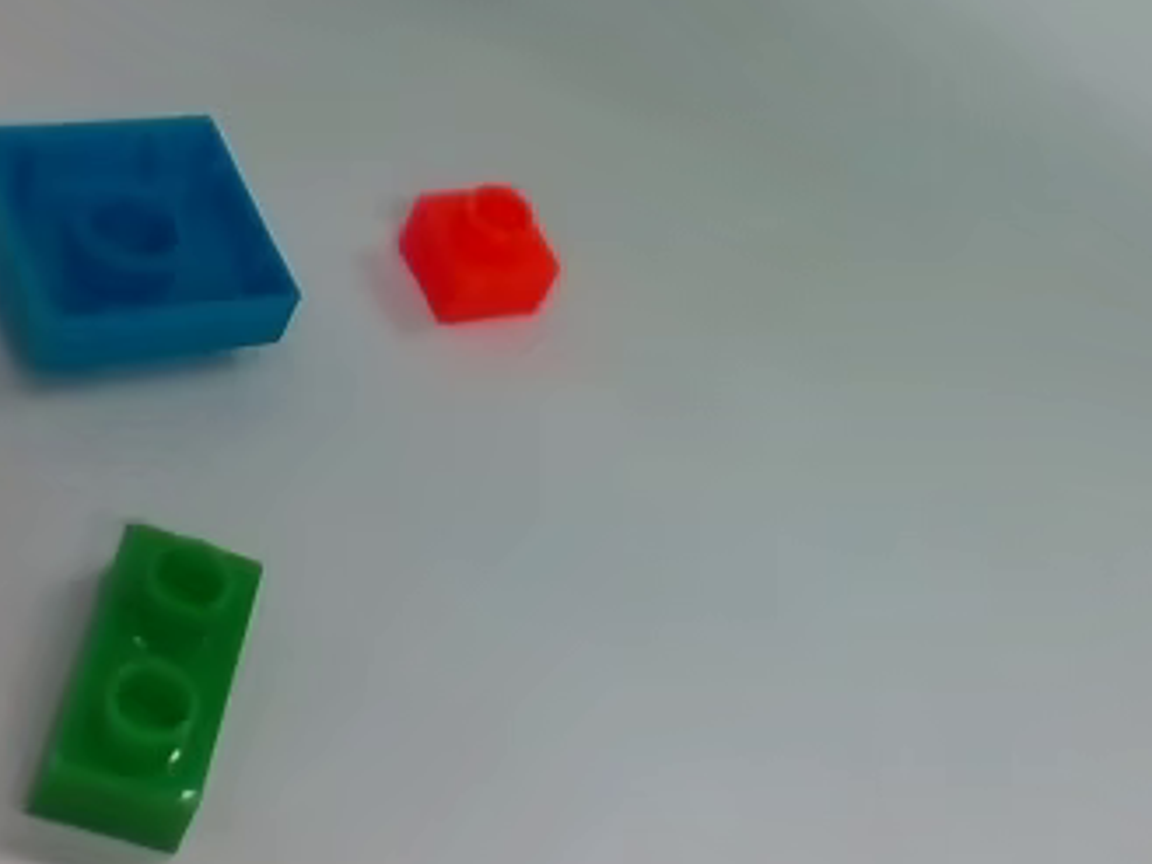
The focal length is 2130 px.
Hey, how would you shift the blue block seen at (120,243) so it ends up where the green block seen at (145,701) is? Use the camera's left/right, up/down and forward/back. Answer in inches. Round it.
0 right, 2 down, 2 back
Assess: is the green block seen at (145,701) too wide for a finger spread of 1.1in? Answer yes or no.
no
